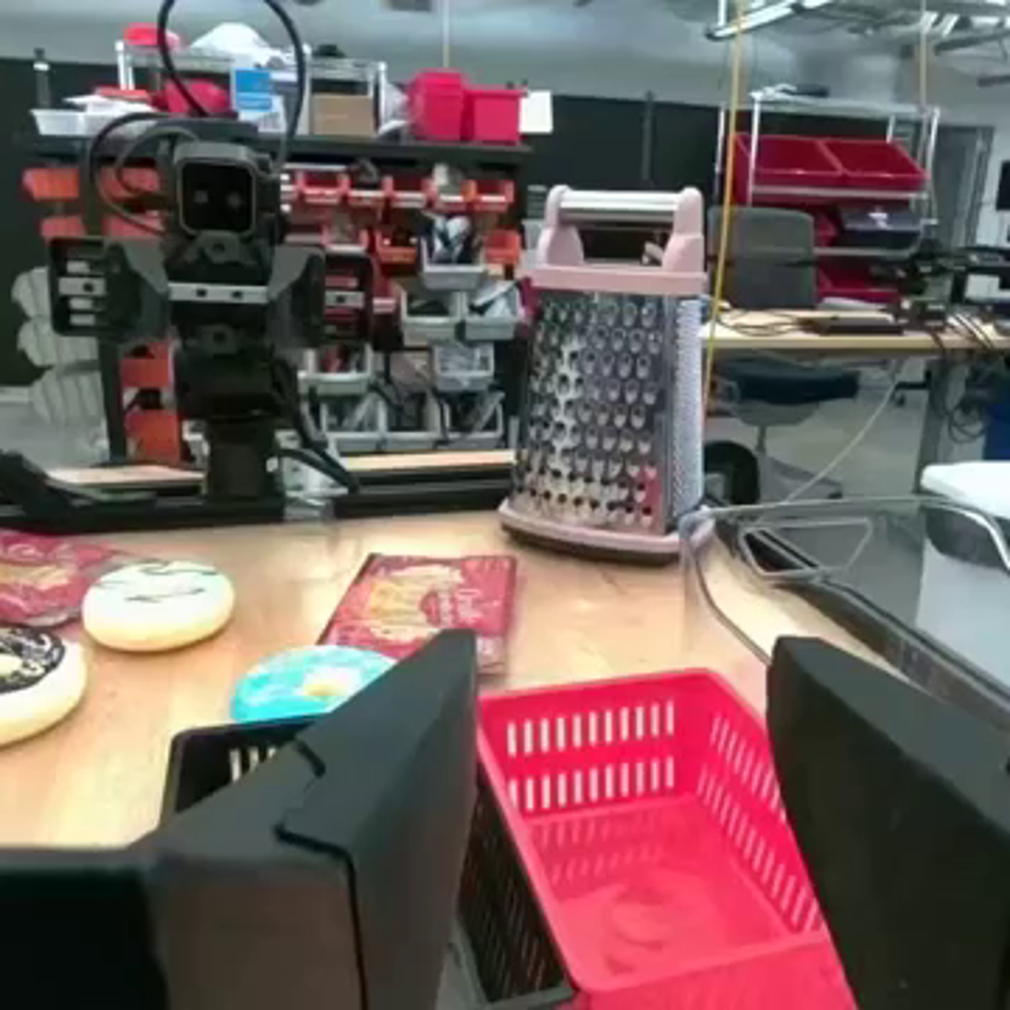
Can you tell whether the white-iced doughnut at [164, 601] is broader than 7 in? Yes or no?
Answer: No.
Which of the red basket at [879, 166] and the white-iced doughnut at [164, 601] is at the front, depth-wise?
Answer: white-iced doughnut
